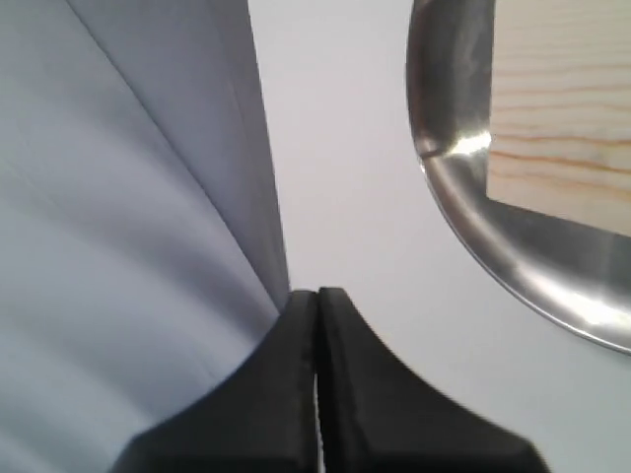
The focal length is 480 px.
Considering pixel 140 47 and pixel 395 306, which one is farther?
pixel 140 47

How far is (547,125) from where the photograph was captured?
0.558 feet

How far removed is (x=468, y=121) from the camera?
29.5 cm

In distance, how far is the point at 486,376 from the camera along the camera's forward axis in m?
0.351

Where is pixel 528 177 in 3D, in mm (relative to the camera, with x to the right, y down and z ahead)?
(80, -14, 182)

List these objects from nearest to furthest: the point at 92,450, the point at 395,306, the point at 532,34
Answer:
the point at 532,34
the point at 395,306
the point at 92,450

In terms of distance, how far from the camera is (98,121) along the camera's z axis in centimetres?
79.6

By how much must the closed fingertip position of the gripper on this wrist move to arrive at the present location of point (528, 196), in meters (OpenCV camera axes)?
(0.079, -0.039, 0.064)

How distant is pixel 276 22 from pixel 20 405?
72.7 cm

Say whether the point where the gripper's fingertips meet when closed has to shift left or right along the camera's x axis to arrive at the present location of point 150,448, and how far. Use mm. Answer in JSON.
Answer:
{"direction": "left", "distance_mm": 19}

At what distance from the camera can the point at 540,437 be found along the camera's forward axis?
324mm

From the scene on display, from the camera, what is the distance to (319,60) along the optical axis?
0.416 meters

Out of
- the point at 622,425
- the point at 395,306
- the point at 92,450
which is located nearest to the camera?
the point at 622,425

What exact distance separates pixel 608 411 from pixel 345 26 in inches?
12.12

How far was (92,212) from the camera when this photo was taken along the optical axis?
80.2 centimetres

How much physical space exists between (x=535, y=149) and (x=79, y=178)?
0.765 m

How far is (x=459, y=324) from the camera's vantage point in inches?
14.13

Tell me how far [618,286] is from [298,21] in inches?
12.61

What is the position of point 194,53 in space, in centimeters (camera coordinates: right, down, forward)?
(-21.2, -28.7, 86.9)

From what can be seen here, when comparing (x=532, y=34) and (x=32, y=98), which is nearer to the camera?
(x=532, y=34)

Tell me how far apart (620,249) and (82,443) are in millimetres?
893

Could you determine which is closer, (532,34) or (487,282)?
(532,34)

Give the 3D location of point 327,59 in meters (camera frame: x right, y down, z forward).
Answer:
(0.012, -0.129, 0.406)

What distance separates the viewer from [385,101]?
359mm

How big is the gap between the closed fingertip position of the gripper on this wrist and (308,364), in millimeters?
39

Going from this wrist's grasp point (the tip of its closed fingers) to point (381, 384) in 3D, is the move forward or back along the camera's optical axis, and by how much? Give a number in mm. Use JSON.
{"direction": "back", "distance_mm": 47}

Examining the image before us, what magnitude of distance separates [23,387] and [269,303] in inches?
17.28
